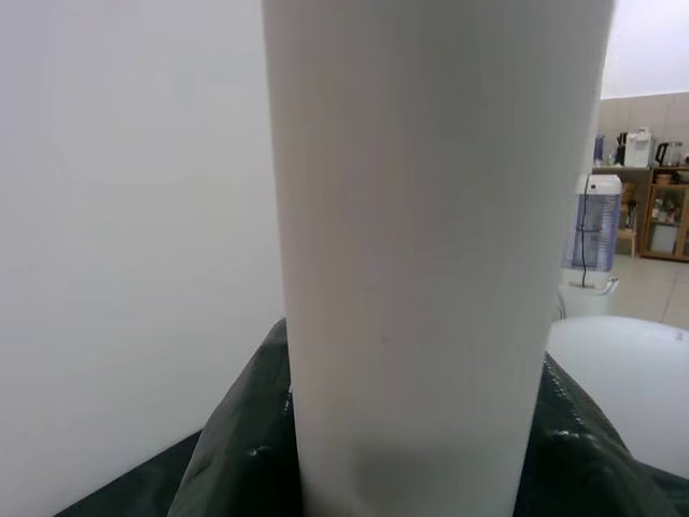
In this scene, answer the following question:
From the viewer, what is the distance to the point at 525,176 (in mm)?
54

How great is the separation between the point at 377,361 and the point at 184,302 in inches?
19.94

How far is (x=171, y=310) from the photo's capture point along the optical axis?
509mm

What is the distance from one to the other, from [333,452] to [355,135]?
0.042 m

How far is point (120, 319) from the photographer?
1.525 feet

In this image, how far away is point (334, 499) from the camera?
0.061m

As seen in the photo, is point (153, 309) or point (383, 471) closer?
point (383, 471)

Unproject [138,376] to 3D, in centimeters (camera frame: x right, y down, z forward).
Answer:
(-24.0, 13.3, 49.0)

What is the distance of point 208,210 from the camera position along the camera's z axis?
0.531 metres

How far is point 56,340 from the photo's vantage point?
422mm

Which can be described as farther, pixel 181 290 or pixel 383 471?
pixel 181 290

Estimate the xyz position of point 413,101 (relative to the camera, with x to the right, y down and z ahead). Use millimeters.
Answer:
(7, -18, 51)

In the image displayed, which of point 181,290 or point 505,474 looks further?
point 181,290

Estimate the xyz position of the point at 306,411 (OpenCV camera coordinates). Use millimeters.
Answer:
(-6, 21, 60)

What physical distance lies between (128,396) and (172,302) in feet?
0.374

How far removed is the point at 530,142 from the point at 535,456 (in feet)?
0.142

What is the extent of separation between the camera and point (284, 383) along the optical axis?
0.066 metres

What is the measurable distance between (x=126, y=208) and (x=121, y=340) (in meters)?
0.143

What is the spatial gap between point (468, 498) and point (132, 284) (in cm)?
48.5

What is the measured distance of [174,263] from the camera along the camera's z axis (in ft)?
1.662

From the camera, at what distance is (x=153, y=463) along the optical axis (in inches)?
20.29
